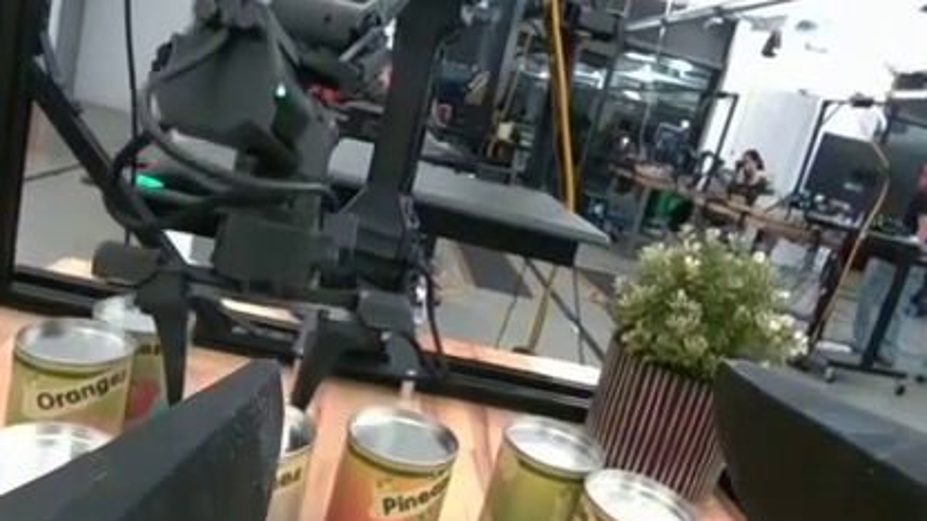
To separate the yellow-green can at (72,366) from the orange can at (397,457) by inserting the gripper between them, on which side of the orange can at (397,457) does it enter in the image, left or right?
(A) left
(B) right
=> A
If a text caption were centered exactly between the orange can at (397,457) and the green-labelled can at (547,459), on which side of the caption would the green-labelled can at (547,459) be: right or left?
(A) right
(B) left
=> A
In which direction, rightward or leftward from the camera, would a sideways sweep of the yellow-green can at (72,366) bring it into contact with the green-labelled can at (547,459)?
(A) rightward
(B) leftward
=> A
